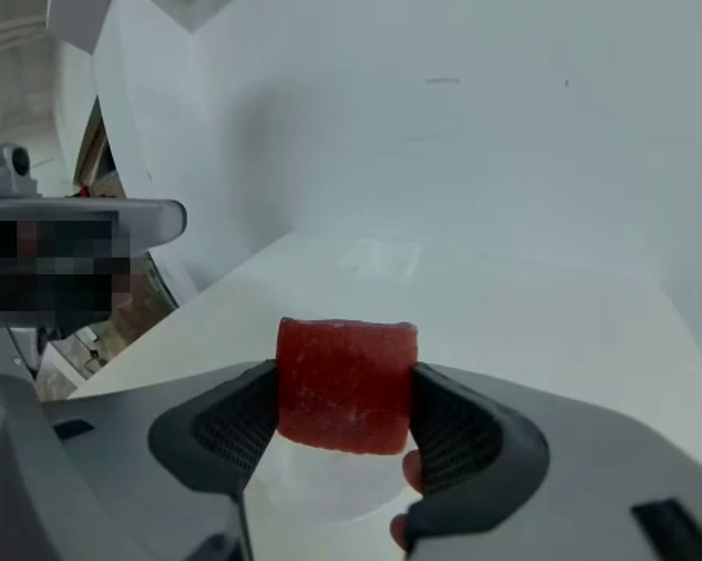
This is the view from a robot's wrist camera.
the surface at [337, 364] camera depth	4 inches
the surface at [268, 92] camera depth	14 inches
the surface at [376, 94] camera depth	11 inches
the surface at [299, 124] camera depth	15 inches
